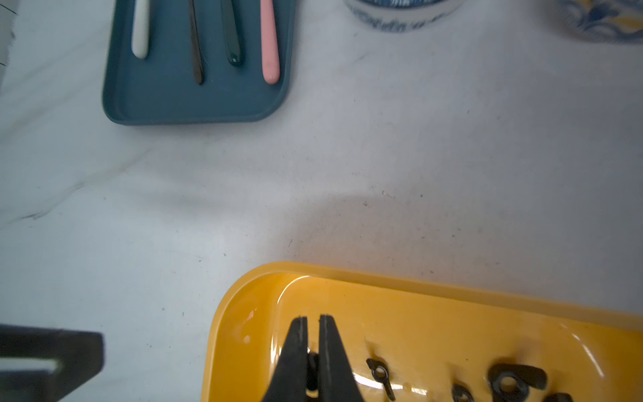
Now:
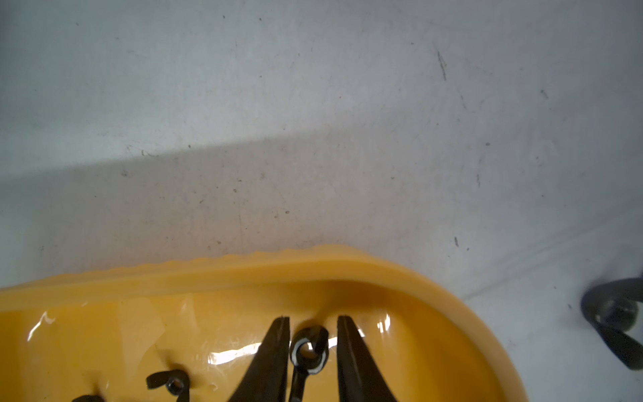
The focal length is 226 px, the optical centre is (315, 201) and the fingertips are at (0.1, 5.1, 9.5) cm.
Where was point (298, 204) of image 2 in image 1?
[508, 259]
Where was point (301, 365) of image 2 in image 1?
[501, 395]
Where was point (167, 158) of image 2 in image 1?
[401, 200]
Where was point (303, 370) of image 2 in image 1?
[503, 399]
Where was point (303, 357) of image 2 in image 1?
[501, 390]
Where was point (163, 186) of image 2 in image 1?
[394, 219]
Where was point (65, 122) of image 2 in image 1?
[330, 161]
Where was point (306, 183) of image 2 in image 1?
[519, 244]
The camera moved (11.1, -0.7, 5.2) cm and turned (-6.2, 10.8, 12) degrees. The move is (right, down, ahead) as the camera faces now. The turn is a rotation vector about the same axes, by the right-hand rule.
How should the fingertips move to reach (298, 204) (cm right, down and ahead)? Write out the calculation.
In image 1: (508, 259)
Lens distortion: small
With the camera's turn undone = (508, 259) rotated by (6.2, -10.8, -12) degrees = (447, 197)
Disparity in x = 447 - 298 = 149 px
Pixels from centre = 447 - 315 = 132 px
Depth = (focal length * move right - pixels from centre * move ahead) / disparity = (226 * 11.1 - 132 * 5.2) / 149 = (2508.6 - 686.4) / 149 = 1822.2 / 149 = 12.2 cm
Right of the camera = (x - centre x) * depth / focal length = (298 - 315) * 12.2 / 226 = -0.9 cm
Down from the camera = (y - centre y) * depth / focal length = (204 - 201) * 12.2 / 226 = 0.2 cm
Offset = (right, down, depth) - fingertips = (-0.9, 0.2, 12.2) - (0.1, 5.1, 9.5) = (-1.0, -4.9, 2.7) cm
Between the fingers? no
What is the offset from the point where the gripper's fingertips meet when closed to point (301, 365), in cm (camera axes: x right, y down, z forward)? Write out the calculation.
In image 1: (501, 395)
Lens distortion: small
With the camera's turn undone = (501, 395) rotated by (6.2, -10.8, -12) degrees = (455, 306)
Disparity in x = 455 - 301 = 154 px
Pixels from centre = 455 - 315 = 140 px
Depth = (focal length * move right - pixels from centre * move ahead) / disparity = (226 * 11.1 - 140 * 5.2) / 154 = (2508.6 - 728) / 154 = 1780.6 / 154 = 11.6 cm
Right of the camera ≈ -0.7 cm
Down from the camera ≈ 7.9 cm
Offset = (right, down, depth) - fingertips = (-0.7, 7.9, 11.6) - (0.1, 5.1, 9.5) = (-0.8, 2.8, 2.1) cm
Between the fingers? no
